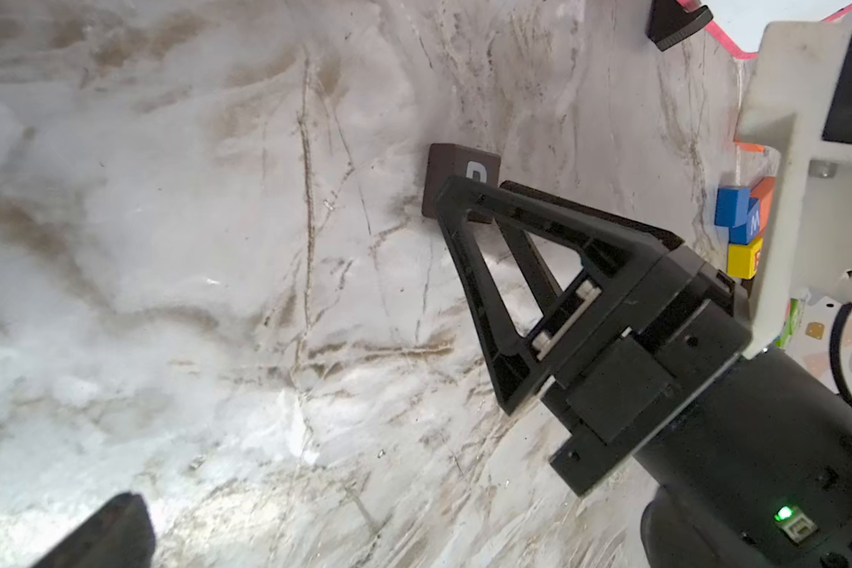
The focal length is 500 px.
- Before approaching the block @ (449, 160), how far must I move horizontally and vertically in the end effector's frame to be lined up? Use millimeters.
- Right 20 mm, up 21 mm.
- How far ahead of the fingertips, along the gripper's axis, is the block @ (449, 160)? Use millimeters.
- 131 mm.
